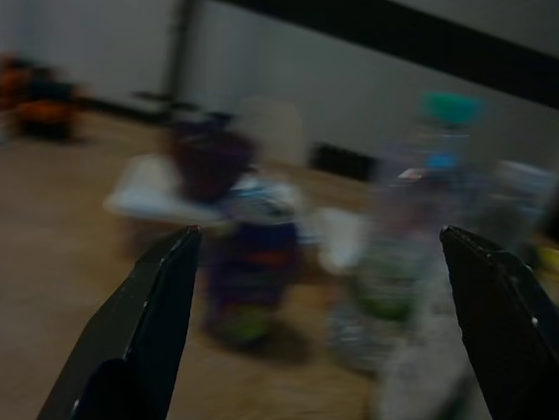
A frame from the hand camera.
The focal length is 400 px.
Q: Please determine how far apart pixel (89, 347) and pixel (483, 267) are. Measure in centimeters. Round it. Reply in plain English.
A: Straight-line distance, pixel (89, 347) to pixel (483, 267): 8 cm.
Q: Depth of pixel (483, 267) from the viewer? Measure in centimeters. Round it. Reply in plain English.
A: Pixel (483, 267) appears at a camera distance of 8 cm.
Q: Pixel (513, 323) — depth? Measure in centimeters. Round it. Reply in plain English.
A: Seen from the camera, pixel (513, 323) lies at a depth of 7 cm.
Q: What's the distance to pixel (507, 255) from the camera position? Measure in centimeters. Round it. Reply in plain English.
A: From the look of it, pixel (507, 255) is 8 cm from the camera.
